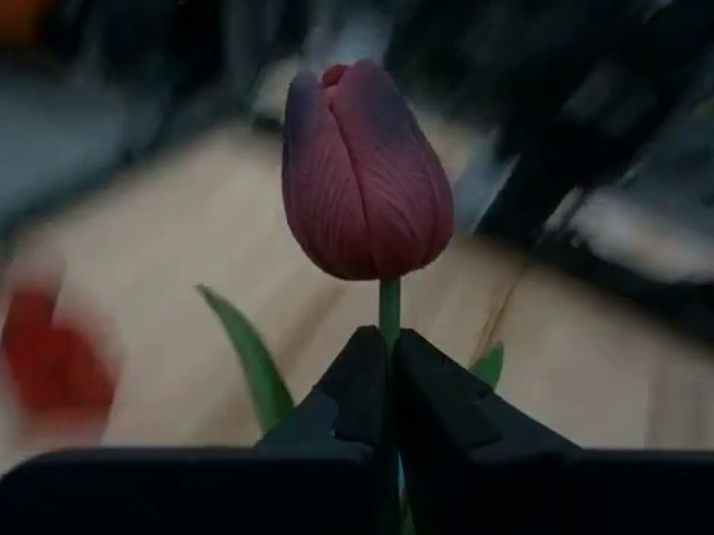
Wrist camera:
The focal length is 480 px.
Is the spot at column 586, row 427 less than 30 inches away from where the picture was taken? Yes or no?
yes
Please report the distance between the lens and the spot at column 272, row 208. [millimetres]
484 millimetres
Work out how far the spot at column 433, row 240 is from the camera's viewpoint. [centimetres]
9.8 centimetres
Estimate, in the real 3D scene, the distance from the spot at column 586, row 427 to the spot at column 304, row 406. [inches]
14.0 inches
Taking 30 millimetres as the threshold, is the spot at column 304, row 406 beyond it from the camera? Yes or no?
yes
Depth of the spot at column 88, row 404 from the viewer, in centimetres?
29.1 centimetres
